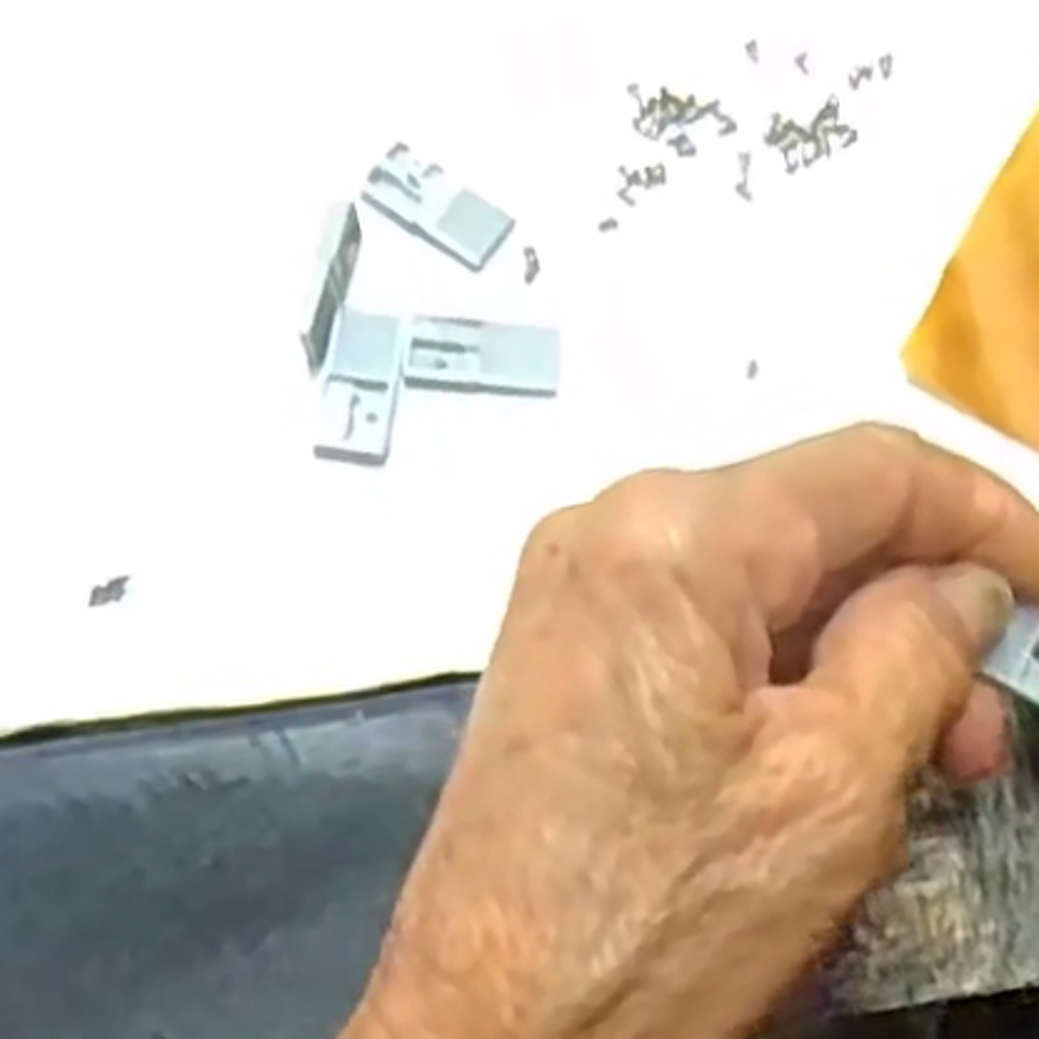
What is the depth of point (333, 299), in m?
0.277
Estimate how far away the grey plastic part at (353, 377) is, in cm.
27.7
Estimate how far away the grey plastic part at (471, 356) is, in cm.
27.9
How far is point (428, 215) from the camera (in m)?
0.286
